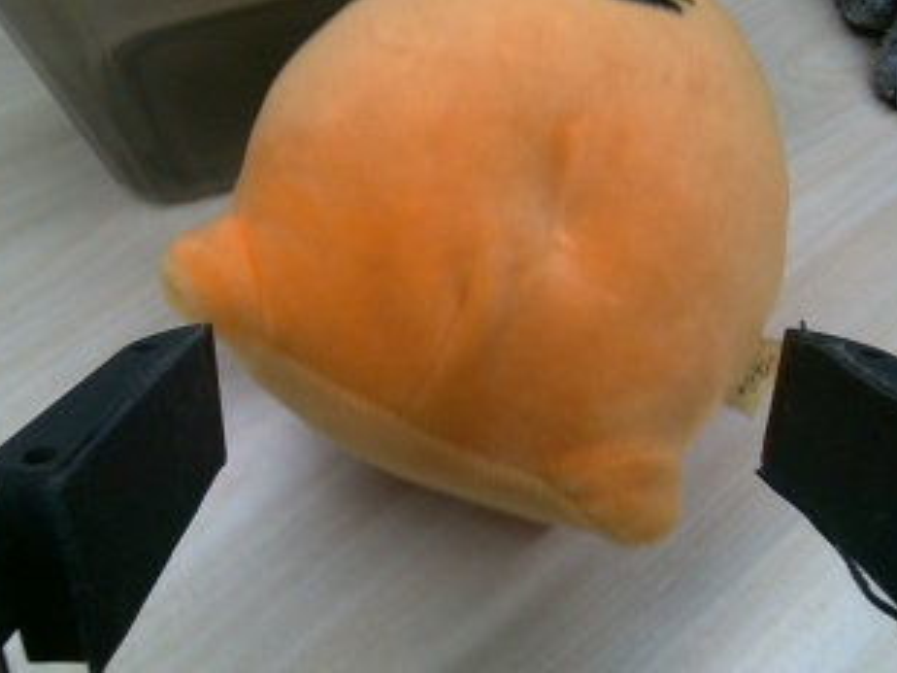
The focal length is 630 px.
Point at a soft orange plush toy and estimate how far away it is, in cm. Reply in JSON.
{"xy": [481, 275], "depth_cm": 10.9}
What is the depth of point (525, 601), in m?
0.161
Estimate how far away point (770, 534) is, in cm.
16.9
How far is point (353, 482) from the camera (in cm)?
17.9
